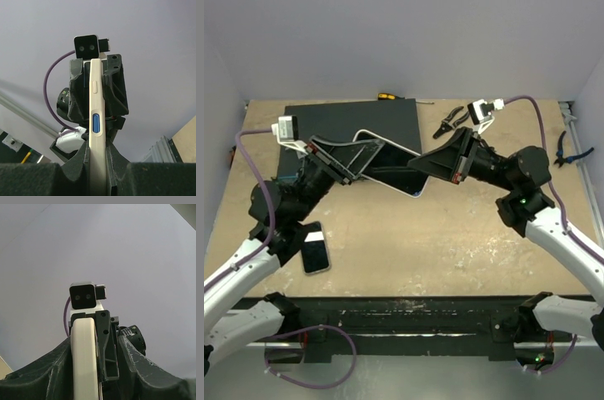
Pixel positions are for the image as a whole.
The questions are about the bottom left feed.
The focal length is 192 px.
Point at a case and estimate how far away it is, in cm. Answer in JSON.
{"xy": [85, 368], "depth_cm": 10.0}
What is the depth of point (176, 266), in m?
0.791
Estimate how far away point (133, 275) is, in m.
0.800
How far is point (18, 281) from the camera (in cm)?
82.6
